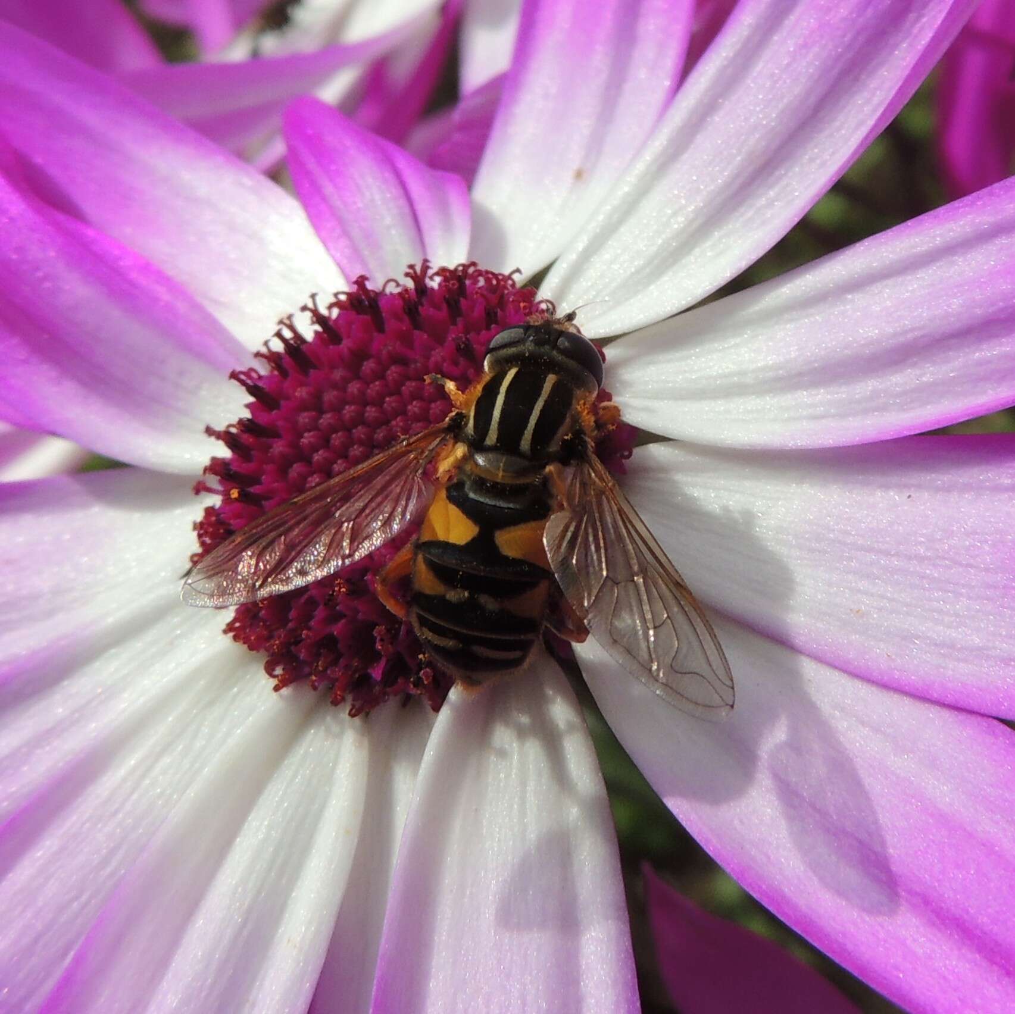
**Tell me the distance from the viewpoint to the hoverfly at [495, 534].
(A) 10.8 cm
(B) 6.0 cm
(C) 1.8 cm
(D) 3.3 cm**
B

